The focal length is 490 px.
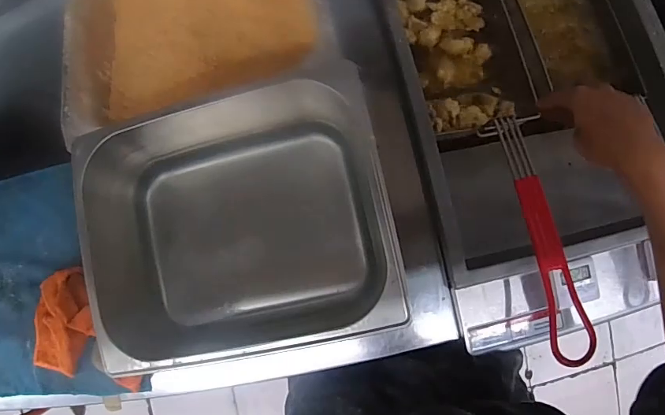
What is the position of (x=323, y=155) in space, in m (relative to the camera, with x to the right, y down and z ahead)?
(-0.011, -0.061, 0.575)

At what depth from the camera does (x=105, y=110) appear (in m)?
0.574

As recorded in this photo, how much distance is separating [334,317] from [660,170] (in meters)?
0.390

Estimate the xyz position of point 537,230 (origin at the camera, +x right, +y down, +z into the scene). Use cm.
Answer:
(21.4, 2.4, 47.5)

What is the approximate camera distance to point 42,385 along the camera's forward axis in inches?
23.03

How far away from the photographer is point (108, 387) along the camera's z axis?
58.1 centimetres

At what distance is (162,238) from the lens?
1.899 ft

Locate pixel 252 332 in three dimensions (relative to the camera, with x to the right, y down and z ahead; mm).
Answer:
(-96, 149, 559)

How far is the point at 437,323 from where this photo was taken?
0.567m

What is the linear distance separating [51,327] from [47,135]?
0.320 m

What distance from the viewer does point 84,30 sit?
0.550m

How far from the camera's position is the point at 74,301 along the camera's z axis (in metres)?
0.541

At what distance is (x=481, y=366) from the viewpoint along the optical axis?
490 millimetres

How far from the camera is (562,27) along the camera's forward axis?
0.686 metres
